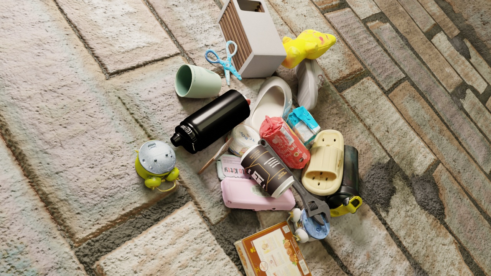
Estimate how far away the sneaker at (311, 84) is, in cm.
115.2
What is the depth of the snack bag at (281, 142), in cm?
95.5
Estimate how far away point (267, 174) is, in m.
0.82
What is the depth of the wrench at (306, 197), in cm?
89.9
